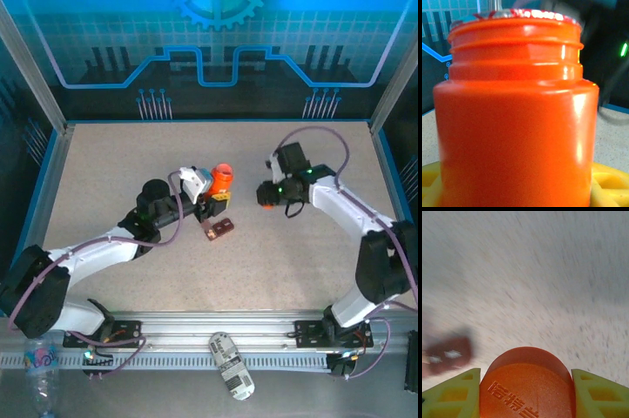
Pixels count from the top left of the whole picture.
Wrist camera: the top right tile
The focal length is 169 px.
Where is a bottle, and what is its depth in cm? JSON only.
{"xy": [514, 112], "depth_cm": 4.4}
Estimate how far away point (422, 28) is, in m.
0.50
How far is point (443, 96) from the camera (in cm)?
5.0
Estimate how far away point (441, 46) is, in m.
0.57
